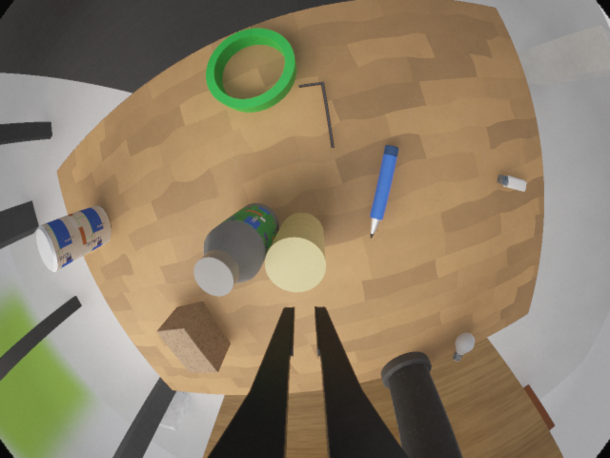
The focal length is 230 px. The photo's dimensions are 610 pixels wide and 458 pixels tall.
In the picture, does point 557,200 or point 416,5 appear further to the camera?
point 557,200

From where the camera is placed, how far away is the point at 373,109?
21.7 centimetres

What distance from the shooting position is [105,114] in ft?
2.69

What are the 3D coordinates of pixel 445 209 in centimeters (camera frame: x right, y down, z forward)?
(17.1, -2.4, 24.4)

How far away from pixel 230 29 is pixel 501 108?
64.1 cm

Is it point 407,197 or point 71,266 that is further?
point 71,266

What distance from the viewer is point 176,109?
0.734 feet

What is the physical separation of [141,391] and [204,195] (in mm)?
2822

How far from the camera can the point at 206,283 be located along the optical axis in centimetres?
14.6

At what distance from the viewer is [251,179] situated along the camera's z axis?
0.810 feet

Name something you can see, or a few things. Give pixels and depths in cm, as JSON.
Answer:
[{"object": "hex key", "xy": [326, 108], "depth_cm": 21.7}, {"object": "bottle", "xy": [236, 249], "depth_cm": 16.0}, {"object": "plug", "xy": [512, 182], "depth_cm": 21.2}, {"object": "marker", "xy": [383, 186], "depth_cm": 22.7}, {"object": "cylinder", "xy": [297, 254], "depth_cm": 18.0}, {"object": "bulb", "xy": [463, 345], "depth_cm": 27.4}]

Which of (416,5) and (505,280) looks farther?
(505,280)

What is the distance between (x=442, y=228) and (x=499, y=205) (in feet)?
0.34

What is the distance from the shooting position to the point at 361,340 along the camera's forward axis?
30.8cm

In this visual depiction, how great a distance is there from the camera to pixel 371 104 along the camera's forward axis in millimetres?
215

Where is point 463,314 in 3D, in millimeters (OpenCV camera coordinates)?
(253, 136, 289)

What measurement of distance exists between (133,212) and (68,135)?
1.58 metres

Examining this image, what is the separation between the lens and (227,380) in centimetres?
36.0
